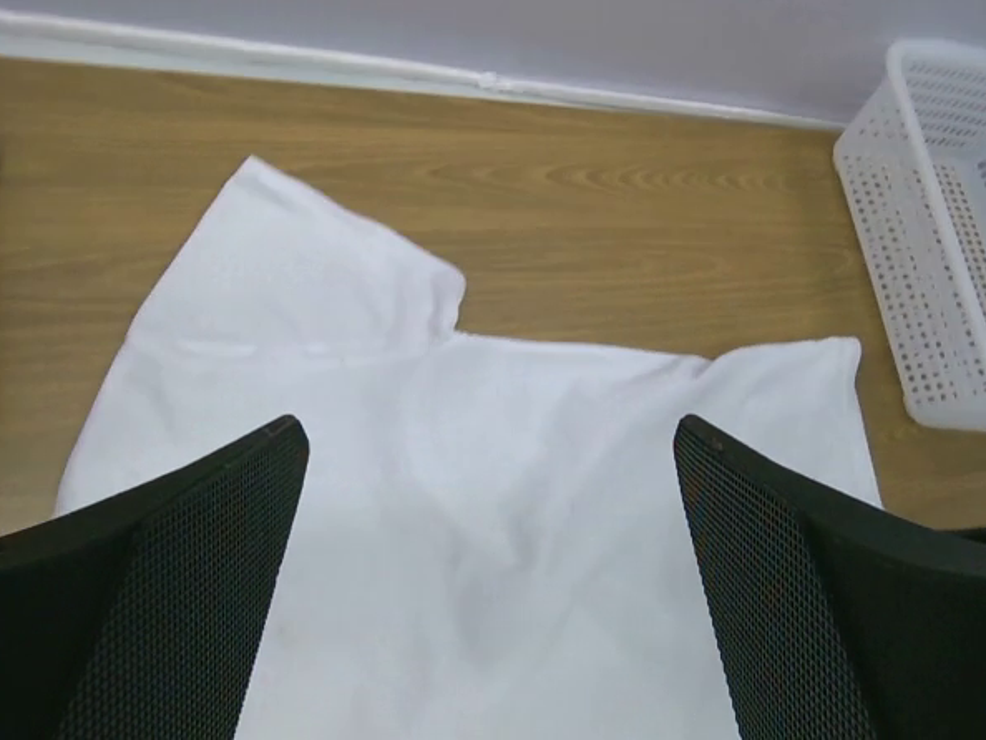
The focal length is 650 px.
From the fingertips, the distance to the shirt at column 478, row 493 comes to 26 centimetres.
